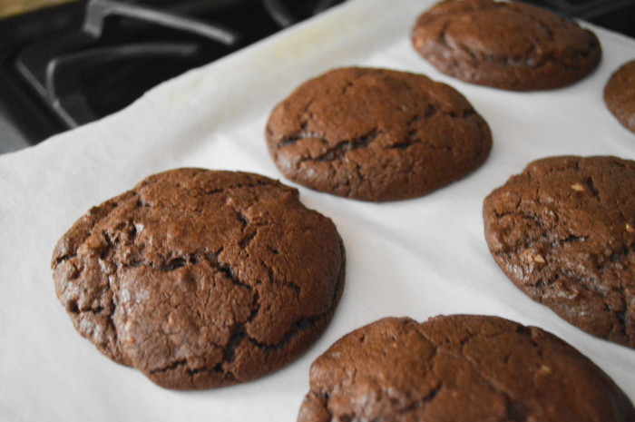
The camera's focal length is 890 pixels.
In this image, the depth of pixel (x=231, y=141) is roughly 34.2 cm.
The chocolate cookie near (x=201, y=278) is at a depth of 26.8 cm.
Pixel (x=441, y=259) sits 29.7 cm from the camera.
